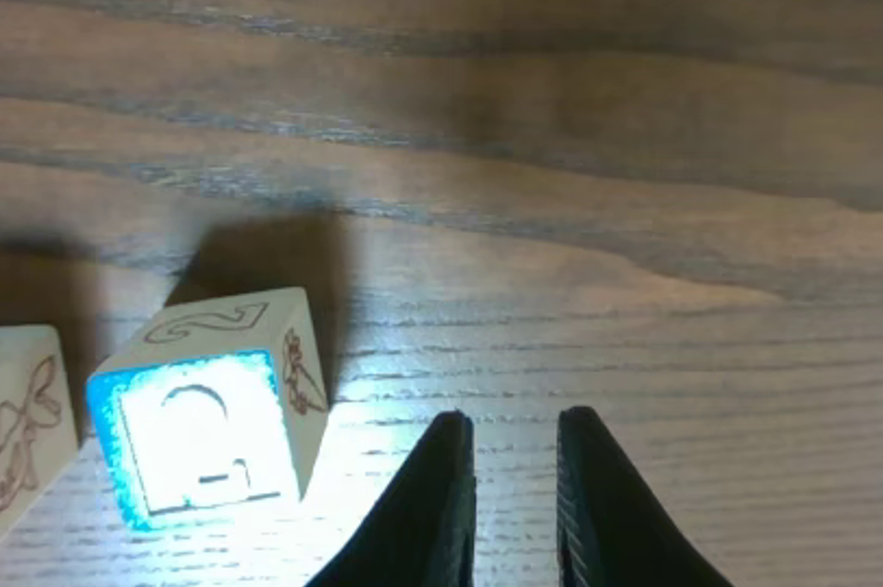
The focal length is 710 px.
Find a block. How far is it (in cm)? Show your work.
Position in the image: (205, 394)
Opposite edges: (95, 430), (325, 391)
Size in pixels = sqrt((325 - 95)^2 + (430 - 391)^2) = 233 px
True size: about 3.9 cm
Depth = focal length * true size / size in pixels = 710 * 3.9 / 233 = 11.9 cm
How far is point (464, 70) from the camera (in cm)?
13.5
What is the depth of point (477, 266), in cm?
14.3
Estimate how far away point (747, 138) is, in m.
0.143
